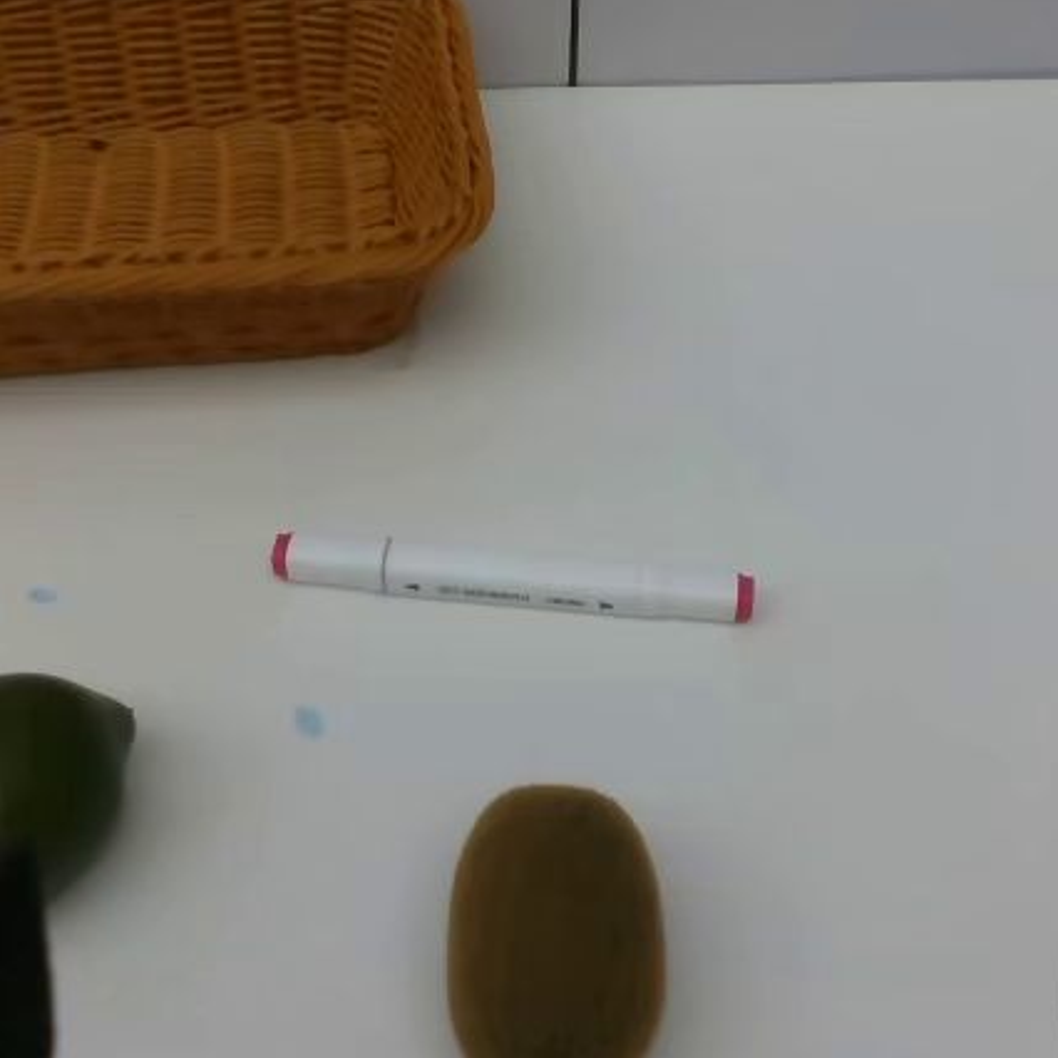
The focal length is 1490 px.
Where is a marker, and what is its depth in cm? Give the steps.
Location: (507, 579)
Opposite edges: (269, 556), (756, 604)
Span in the image = sqrt((756 - 269)^2 + (604 - 556)^2) = 489 px
True span ≈ 15.5 cm
Depth = focal length * true span / span in the image = 1490 * 15.5 / 489 = 47.2 cm
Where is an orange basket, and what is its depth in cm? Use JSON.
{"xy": [90, 170], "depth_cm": 62.1}
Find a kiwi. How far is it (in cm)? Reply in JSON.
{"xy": [557, 935], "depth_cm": 35.8}
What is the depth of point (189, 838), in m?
0.42
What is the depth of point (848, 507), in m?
0.51
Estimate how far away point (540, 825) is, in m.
0.38
